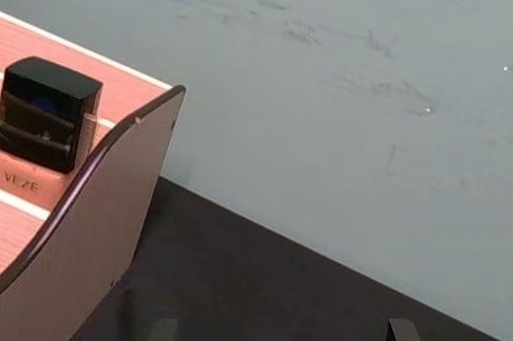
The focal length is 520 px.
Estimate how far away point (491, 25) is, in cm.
37.8
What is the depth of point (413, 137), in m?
0.424
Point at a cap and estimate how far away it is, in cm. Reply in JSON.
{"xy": [47, 99], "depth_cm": 22.2}
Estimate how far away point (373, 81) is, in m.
0.416
